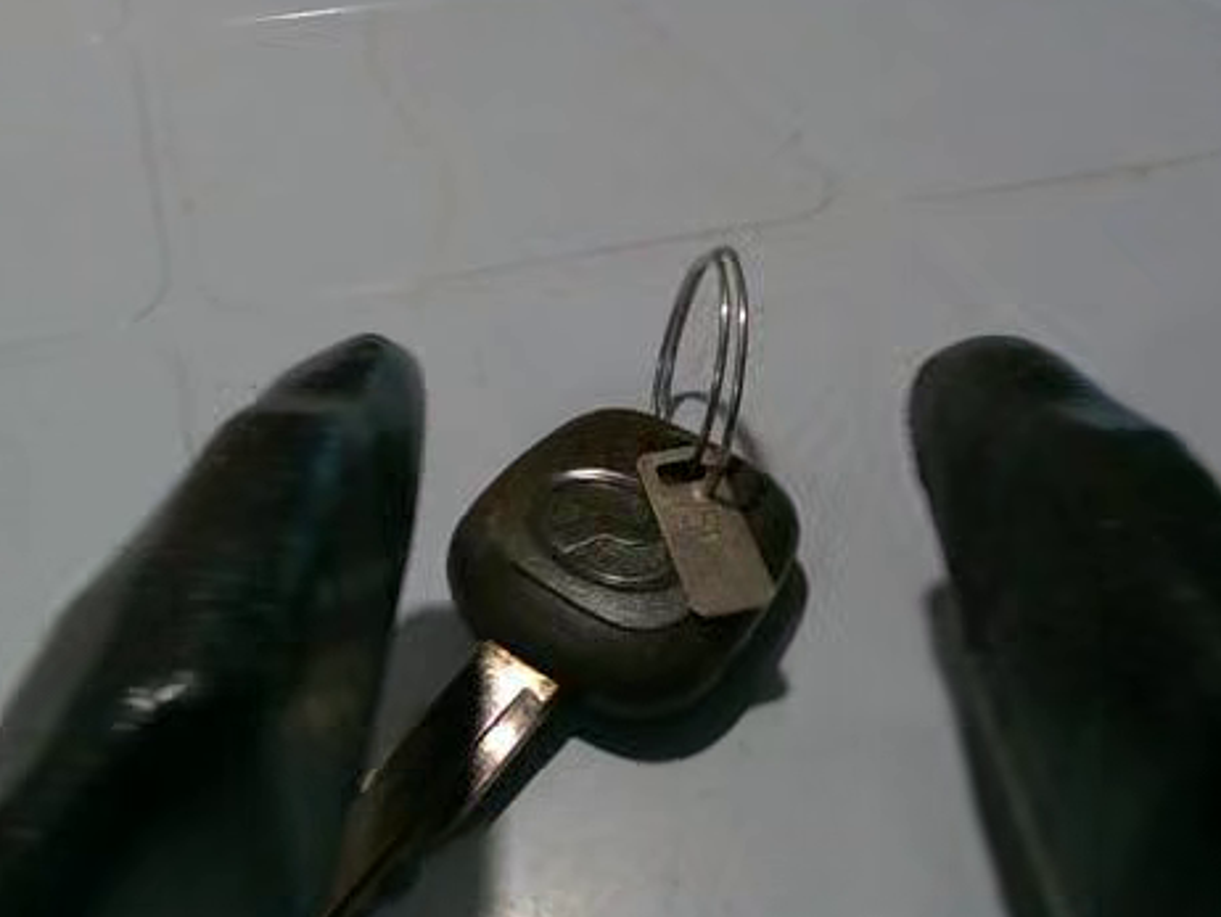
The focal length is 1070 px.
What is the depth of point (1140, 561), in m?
0.067
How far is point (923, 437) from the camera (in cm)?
11.2
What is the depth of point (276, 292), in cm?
16.6
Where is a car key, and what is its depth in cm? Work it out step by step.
Position in the image: (609, 595)
Edges: (454, 531), (658, 719)
Size in pixels = sqrt((658 - 454)^2 + (719 - 531)^2) = 277 px
Actual size ≈ 2.9 cm
Depth = focal length * actual size / size in pixels = 1070 * 2.9 / 277 = 11.2 cm
